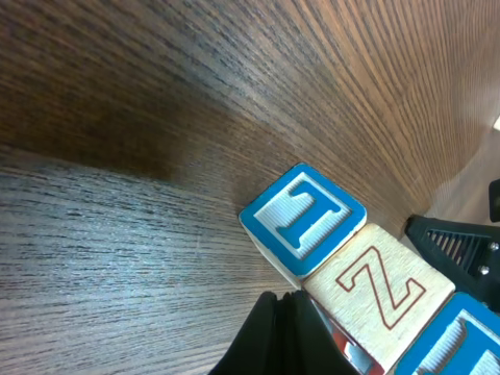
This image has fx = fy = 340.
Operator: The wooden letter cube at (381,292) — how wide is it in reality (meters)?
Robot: roughly 0.028 meters
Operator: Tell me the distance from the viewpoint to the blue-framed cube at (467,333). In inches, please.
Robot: roughly 3.2 inches
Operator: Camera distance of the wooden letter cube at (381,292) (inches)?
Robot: roughly 3.5 inches
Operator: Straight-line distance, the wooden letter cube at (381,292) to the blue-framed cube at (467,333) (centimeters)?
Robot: roughly 2.2 centimeters
